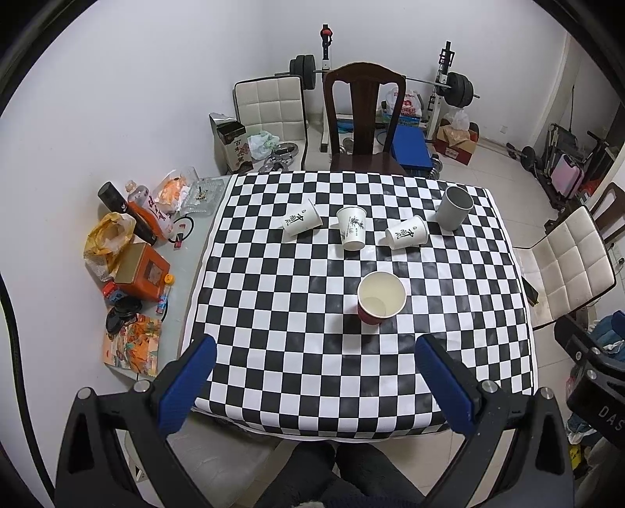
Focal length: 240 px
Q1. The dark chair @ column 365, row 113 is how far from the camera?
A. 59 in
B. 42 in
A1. B. 42 in

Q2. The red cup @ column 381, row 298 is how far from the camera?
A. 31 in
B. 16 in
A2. B. 16 in

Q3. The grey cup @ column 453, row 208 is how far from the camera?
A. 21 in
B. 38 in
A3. A. 21 in

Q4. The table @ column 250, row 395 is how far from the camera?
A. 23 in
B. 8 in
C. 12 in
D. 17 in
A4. D. 17 in

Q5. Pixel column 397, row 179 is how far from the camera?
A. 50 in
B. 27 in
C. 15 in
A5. B. 27 in

